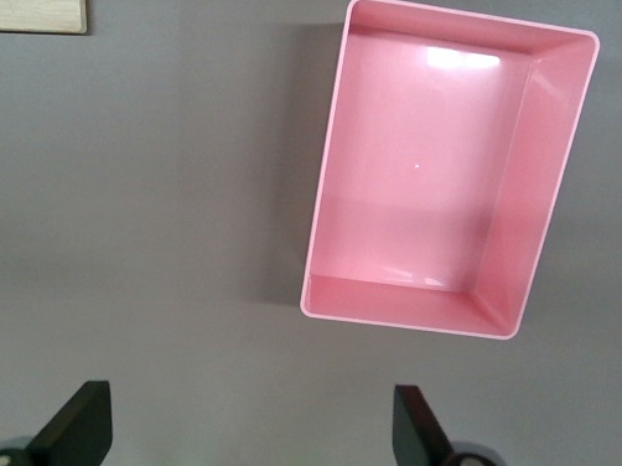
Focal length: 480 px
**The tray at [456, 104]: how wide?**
0.250m, roughly.

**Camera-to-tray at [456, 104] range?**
About 0.554m.

